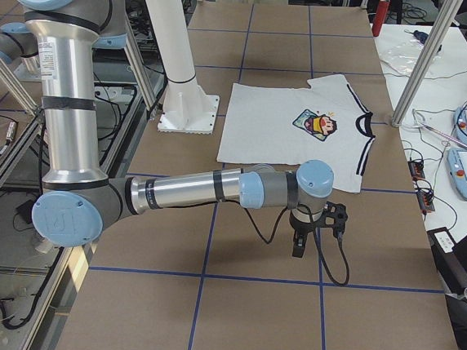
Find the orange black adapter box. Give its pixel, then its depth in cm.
(415, 167), 138.3 cm
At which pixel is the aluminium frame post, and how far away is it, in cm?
(443, 16), 102.5 cm
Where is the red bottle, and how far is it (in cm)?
(380, 13), 199.6 cm
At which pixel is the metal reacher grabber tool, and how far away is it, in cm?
(419, 119), 162.0 cm
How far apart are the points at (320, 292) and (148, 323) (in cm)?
55.4
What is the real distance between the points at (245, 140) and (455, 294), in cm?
101.9
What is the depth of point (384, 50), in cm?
200.2
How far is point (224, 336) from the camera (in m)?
0.914
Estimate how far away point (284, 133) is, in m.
1.413
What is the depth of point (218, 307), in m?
0.964
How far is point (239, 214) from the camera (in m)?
1.161
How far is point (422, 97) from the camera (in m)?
1.737
